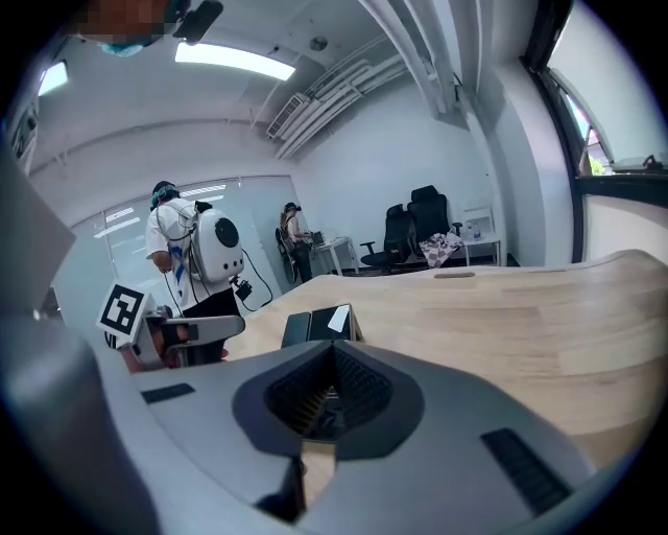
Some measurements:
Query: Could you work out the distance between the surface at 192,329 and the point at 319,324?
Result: 0.6 feet
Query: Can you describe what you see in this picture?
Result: A gripper is over a light wooden table in a white-walled room, with people wearing headgear and backpack-like gear, and black office chairs in the background.
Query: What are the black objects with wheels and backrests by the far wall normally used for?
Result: Sitting on
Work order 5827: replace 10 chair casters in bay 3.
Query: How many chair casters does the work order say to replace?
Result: 10 casters
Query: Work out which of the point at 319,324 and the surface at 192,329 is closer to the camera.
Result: the surface at 192,329
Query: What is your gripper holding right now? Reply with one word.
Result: Nothing
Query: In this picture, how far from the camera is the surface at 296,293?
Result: 2.3 feet
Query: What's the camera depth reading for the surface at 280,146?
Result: 9.4 feet
